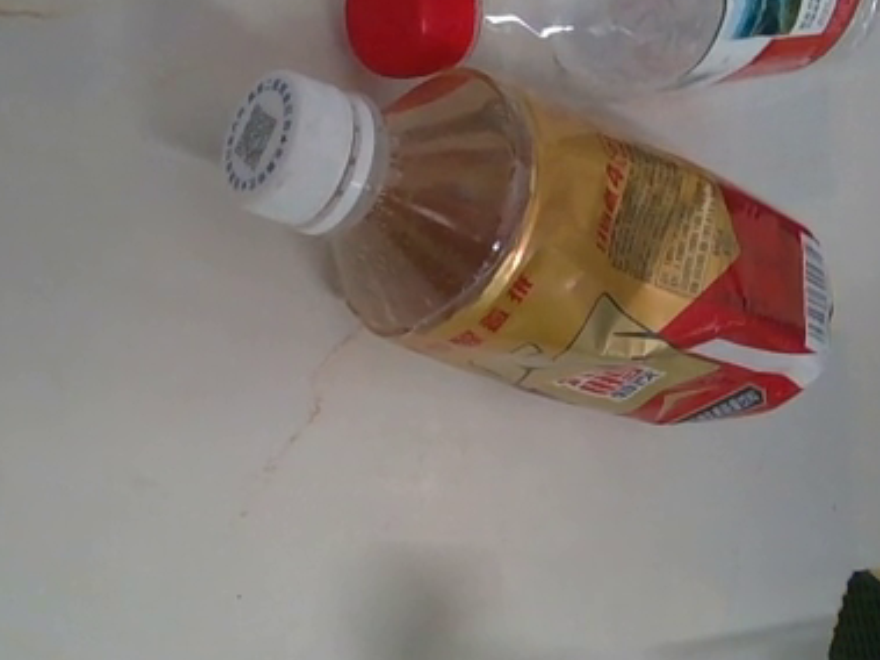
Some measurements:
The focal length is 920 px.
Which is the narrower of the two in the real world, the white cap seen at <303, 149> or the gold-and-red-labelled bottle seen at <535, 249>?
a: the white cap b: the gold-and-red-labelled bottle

a

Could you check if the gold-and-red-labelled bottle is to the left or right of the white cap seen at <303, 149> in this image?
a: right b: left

a

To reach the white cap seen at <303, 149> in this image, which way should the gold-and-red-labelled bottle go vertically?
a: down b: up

b

